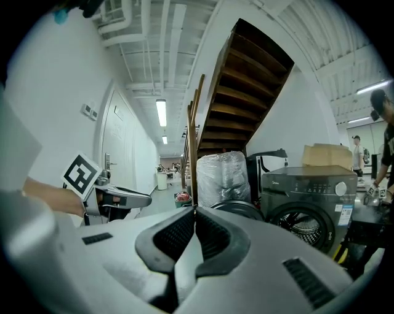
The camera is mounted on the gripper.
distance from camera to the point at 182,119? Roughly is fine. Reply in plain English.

Somewhere near 263 cm.

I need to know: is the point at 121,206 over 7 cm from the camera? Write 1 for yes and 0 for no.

1

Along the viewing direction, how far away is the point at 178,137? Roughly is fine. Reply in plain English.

Maybe 388 cm.

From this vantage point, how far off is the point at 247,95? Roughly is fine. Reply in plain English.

Estimated at 123 cm.

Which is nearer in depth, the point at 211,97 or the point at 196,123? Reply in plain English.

The nearer one is the point at 211,97.

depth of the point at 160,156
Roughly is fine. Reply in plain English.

The point at 160,156 sits about 425 cm away.

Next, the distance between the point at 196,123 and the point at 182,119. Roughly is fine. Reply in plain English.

85 cm

